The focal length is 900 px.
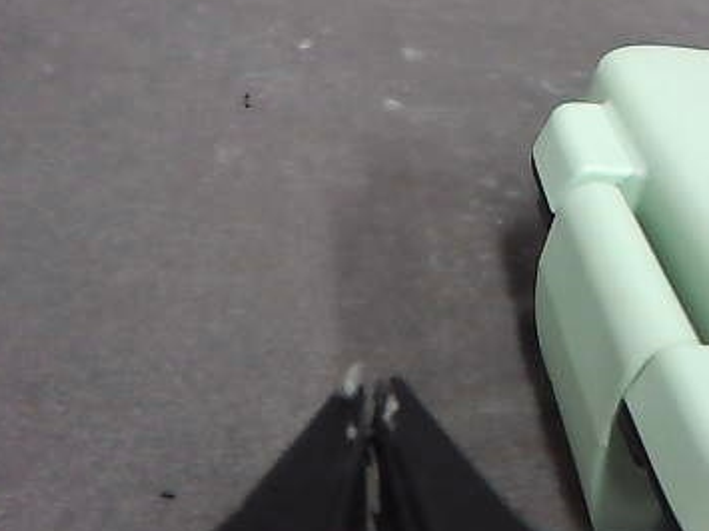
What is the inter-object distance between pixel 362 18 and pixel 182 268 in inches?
10.95

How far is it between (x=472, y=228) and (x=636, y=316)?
0.518ft

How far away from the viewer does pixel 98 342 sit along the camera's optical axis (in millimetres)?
304

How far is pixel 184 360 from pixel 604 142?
0.502 feet

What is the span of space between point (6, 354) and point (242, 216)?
0.110 meters

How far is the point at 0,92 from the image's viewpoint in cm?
43.1

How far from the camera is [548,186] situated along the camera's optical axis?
0.296m

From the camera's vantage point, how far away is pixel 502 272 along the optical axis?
0.359 meters

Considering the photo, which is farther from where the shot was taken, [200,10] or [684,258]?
[200,10]

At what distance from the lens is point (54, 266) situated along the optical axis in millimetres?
333

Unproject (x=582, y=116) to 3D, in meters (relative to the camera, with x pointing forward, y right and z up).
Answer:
(0.302, 0.077, 0.050)

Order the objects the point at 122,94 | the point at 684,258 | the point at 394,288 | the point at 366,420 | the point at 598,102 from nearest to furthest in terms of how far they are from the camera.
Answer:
1. the point at 366,420
2. the point at 684,258
3. the point at 598,102
4. the point at 394,288
5. the point at 122,94

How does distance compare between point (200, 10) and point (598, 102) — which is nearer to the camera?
point (598, 102)

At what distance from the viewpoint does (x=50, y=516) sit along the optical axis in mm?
251

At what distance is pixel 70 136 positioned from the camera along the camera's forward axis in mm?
405

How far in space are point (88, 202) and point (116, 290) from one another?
0.190 feet

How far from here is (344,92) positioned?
1.554 feet

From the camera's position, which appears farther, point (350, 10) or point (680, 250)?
point (350, 10)

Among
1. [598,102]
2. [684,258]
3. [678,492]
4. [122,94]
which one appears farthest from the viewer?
[122,94]

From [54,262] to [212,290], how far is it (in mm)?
58

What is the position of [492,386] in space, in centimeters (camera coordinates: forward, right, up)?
(30.7, 4.6, -4.0)

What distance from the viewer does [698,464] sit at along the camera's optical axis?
190mm

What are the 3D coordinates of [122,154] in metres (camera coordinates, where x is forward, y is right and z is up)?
(0.398, -0.102, 0.049)
